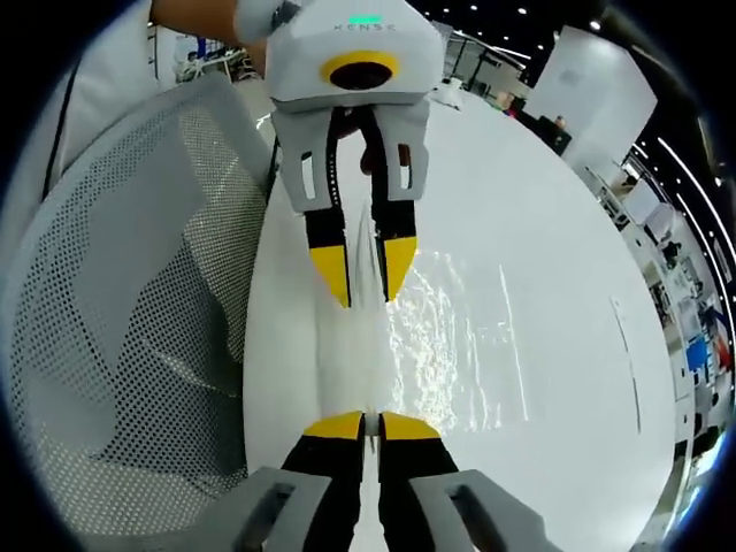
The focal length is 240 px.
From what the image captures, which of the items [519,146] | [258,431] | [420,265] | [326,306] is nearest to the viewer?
[258,431]

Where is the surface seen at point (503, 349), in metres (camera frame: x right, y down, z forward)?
(0.125, 0.051, 0.199)

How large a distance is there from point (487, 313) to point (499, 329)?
0.02 m

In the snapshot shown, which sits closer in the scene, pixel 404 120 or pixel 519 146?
pixel 404 120

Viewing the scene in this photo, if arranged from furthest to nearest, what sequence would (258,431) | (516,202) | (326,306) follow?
(516,202) > (326,306) > (258,431)

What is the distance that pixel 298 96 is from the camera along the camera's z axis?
0.269 ft

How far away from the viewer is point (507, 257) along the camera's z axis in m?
0.26

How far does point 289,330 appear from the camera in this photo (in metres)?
0.17

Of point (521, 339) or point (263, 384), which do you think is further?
point (521, 339)

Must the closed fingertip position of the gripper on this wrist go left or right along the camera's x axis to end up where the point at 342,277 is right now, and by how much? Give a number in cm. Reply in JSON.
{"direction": "left", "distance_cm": 2.8}

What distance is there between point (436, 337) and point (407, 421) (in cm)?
10.6

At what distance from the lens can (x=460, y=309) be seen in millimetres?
211

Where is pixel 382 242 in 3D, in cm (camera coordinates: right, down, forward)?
(0.9, -3.3, 15.1)

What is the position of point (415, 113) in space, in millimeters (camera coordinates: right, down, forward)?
(26, -102, 107)

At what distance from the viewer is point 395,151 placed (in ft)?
0.40

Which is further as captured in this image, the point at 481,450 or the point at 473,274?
the point at 473,274

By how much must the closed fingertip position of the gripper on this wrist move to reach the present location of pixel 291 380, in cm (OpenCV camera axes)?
(-6.5, 0.4, 2.8)

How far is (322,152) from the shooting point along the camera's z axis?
115 millimetres

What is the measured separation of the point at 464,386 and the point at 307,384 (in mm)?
121

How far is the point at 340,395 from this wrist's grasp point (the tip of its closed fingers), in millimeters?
45

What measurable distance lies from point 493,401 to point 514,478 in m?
0.08

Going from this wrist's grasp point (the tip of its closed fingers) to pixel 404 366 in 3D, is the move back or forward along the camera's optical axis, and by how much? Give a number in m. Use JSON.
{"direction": "forward", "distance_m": 0.048}

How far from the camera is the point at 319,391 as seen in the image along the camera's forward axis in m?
0.16

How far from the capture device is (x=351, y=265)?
0.696ft

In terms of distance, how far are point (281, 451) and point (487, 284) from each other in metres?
0.24

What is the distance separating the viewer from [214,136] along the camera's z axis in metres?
0.18

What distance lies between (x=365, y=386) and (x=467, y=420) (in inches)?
3.42
